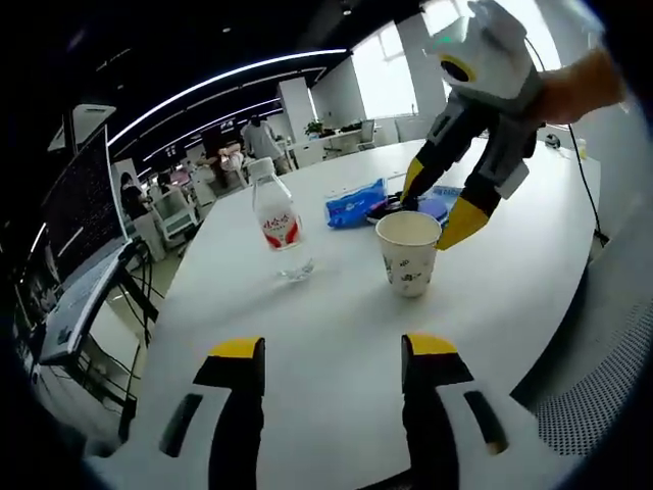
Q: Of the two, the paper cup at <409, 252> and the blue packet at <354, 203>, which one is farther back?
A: the blue packet
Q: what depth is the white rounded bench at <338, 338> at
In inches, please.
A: ~8.4 inches
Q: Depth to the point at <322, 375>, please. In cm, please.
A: ~18.0 centimetres
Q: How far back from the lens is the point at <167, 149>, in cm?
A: ~234.9 centimetres
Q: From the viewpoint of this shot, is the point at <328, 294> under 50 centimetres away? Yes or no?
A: yes
